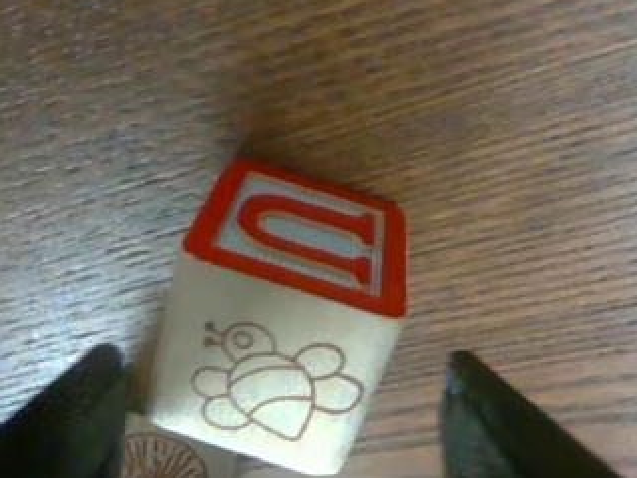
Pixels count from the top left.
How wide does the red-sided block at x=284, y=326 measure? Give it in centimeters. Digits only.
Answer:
2.9
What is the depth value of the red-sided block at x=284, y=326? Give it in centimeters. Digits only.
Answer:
8.2
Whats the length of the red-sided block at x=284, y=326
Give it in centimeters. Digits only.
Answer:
4.1
